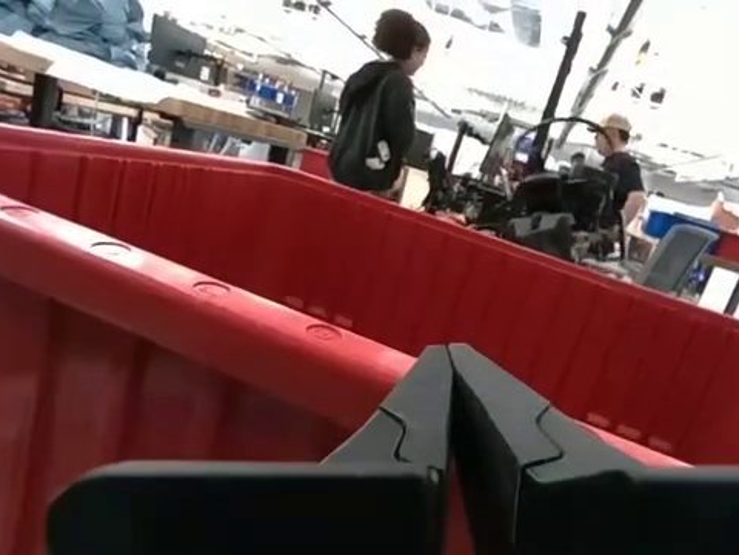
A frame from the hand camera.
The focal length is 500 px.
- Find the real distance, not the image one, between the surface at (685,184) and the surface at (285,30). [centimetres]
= 371.9
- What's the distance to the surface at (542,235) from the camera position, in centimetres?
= 56.0
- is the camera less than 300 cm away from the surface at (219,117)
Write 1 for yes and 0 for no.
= 1
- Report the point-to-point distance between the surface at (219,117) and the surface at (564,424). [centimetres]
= 156.7
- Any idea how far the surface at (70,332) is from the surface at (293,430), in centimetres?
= 7.1
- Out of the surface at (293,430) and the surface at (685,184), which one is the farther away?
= surface at (685,184)
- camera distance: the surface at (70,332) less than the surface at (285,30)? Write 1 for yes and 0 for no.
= 1
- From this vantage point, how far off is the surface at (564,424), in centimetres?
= 6.6
